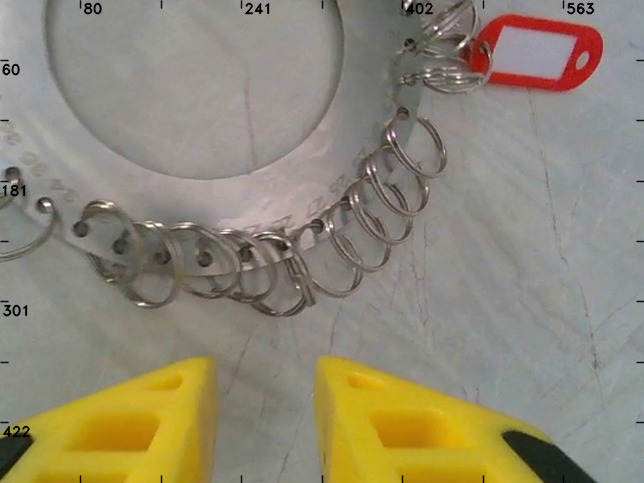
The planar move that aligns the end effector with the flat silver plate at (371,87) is 34 mm right and 36 mm up.
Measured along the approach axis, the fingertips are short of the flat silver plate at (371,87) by 87 mm.
